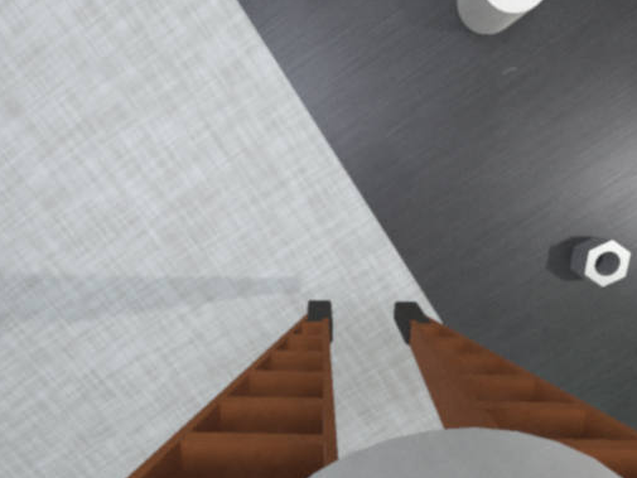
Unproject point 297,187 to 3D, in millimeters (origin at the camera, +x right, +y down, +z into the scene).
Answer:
(-10, -24, 167)

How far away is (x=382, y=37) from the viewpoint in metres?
0.155

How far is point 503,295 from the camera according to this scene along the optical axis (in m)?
0.177

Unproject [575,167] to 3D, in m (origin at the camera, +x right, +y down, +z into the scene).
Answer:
(0.121, -0.034, 0.166)

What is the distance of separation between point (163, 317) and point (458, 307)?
0.489 ft

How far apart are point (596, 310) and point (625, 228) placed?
43 millimetres

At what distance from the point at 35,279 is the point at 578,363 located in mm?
279

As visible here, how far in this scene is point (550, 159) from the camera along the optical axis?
0.165 metres

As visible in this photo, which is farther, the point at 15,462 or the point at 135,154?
the point at 15,462

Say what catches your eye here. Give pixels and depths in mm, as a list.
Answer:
- nut [608, 264]: 171 mm

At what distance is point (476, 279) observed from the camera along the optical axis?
0.176m

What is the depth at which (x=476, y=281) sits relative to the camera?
17.6cm

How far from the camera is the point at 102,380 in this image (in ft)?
0.603

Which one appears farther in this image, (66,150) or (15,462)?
(15,462)

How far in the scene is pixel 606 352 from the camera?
18.4cm

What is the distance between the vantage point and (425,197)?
0.551 feet

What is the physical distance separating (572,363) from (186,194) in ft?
0.704
